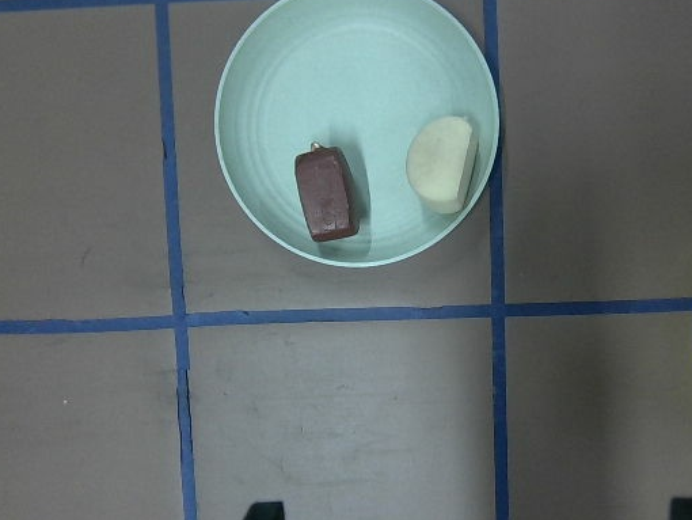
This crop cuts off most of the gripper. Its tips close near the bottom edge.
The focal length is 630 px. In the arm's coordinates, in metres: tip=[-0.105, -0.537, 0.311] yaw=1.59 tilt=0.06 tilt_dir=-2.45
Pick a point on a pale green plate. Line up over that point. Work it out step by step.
Pale green plate: at (356, 61)
Where the gripper would land: (456, 339)
Error right in the image ≈ -0.073 m
Error up in the image ≈ 0.206 m
Image right, in the arm's axes = (cos(yaw), sin(yaw)) = (cos(1.59), sin(1.59)) = (-0.019, 1.000)
Image up, in the arm's axes = (-sin(yaw), cos(yaw)) = (-1.000, -0.019)
Move = error right * image right + error up * image up = -0.073 * (-0.019, 1.000) + 0.206 * (-1.000, -0.019) = (-0.205, -0.077) m
Goal = tip + move = (-0.105, -0.537) + (-0.205, -0.077) = (-0.310, -0.614) m
Length of the move = sqrt((-0.205)^2 + (-0.077)^2) = 0.219 m
Lined up before moving (within 0.02 m)? 0.219 >= 0.02, so no
